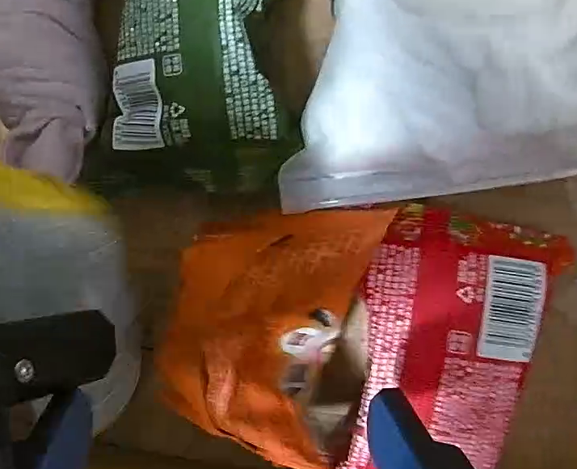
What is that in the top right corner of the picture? A clear bag of white, fluffy material
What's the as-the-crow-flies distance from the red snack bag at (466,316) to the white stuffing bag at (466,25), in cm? 7.2 cm
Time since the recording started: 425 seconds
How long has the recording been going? The recording has been going for 425 seconds.
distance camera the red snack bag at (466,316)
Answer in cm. 12.5 cm
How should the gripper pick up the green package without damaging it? Grip it gently and avoid squeezing hard, since the soft wrapper could crush or tear.
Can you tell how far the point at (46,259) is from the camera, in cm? 11.6 cm
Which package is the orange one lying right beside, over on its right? The orange package is next to a red package with a barcode.
